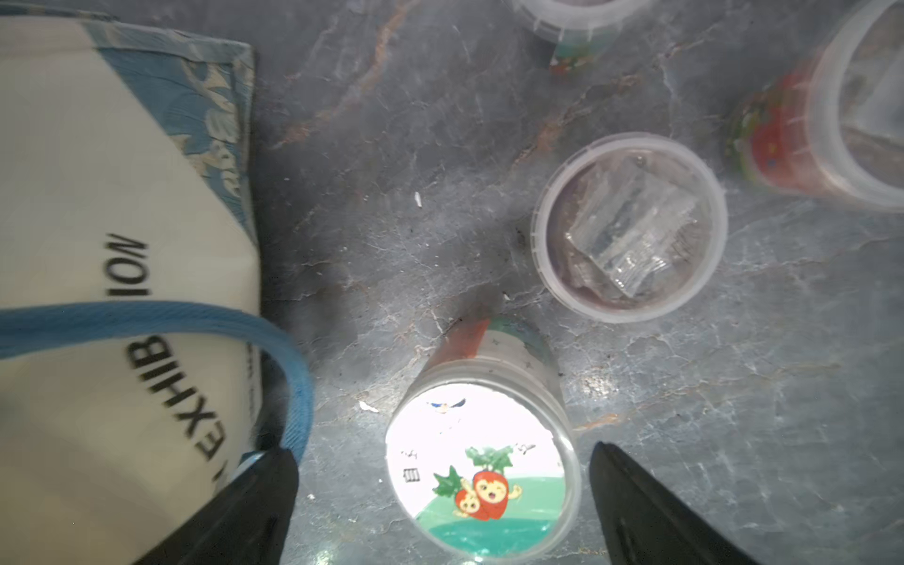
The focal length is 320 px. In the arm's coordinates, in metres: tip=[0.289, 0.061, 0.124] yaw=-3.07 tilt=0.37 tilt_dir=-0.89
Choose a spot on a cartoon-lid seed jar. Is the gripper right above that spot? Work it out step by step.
Cartoon-lid seed jar: pixel (482, 470)
Going straight down, the gripper lands at: (462, 402)
Offset right in the picture: about 0.009 m
Offset up in the picture: about -0.028 m
Picture right, in the arm's axes = (cos(yaw), sin(yaw)) = (cos(-3.07), sin(-3.07)) = (-0.997, -0.072)
Picture up, in the arm's axes = (-sin(yaw), cos(yaw)) = (0.072, -0.997)
Move = offset right * picture right + offset up * picture up = 0.009 * (-0.997, -0.072) + (-0.028) * (0.072, -0.997) = (-0.011, 0.027) m
New position = tip + move = (0.289, 0.061) + (-0.011, 0.027) = (0.278, 0.088) m
Distance to move = sqrt((-0.011)^2 + 0.027^2) = 0.029 m
Lined up (within 0.02 m)? 0.029 >= 0.02, so no
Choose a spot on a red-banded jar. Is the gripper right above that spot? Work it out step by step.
Red-banded jar: pixel (807, 122)
Going straight down, the gripper lands at: (462, 402)
Offset right in the picture: about 0.114 m
Offset up in the picture: about 0.098 m
Picture right, in the arm's axes = (cos(yaw), sin(yaw)) = (cos(-3.07), sin(-3.07)) = (-0.997, -0.072)
Picture up, in the arm's axes = (-sin(yaw), cos(yaw)) = (0.072, -0.997)
Move = offset right * picture right + offset up * picture up = 0.114 * (-0.997, -0.072) + 0.098 * (0.072, -0.997) = (-0.107, -0.106) m
New position = tip + move = (0.289, 0.061) + (-0.107, -0.106) = (0.182, -0.045) m
Distance to move = sqrt((-0.107)^2 + (-0.106)^2) = 0.151 m
Lined up (within 0.02 m)? 0.151 >= 0.02, so no
